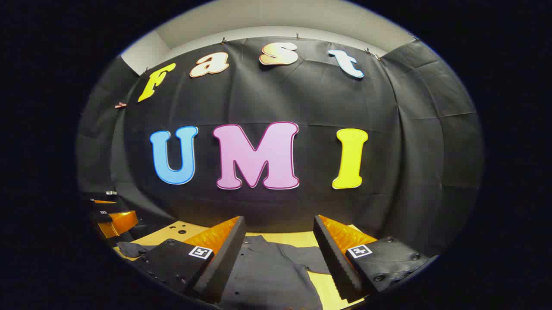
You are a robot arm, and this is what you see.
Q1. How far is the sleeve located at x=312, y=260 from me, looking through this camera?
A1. around 14.6 in

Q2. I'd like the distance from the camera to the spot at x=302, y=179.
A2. around 22.4 in

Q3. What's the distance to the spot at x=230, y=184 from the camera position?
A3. around 21.3 in

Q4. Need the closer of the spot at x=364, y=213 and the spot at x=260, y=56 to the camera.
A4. the spot at x=260, y=56

